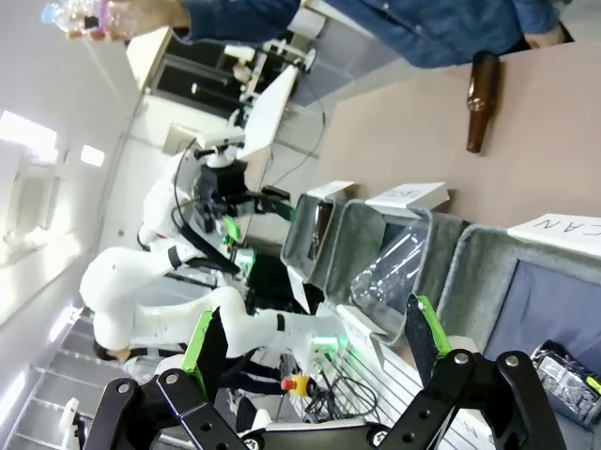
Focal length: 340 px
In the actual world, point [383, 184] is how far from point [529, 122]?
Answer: 34.5 centimetres
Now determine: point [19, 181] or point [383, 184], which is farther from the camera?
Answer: point [19, 181]
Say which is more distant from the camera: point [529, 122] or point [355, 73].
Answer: point [355, 73]
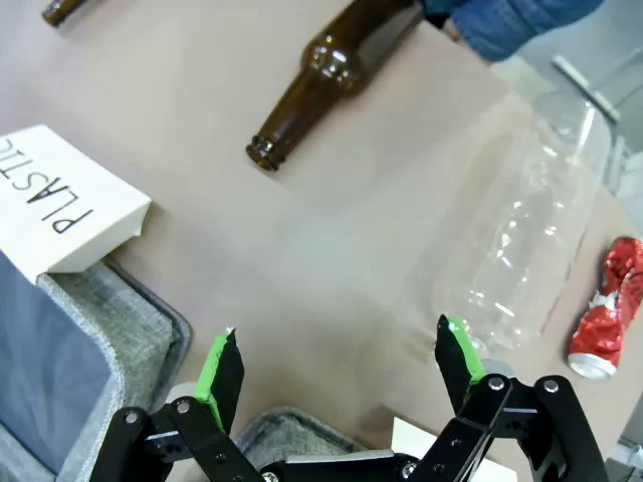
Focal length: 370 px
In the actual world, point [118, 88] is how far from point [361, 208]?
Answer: 15.5 centimetres
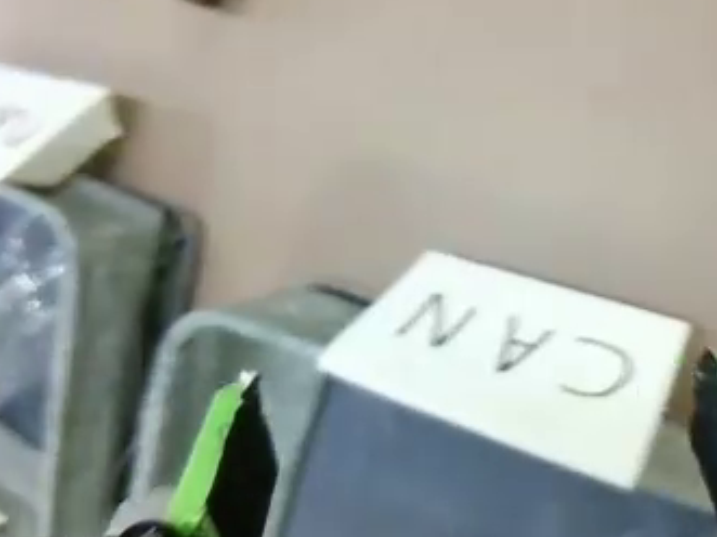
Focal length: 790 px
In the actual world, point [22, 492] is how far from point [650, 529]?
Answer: 35.0 centimetres
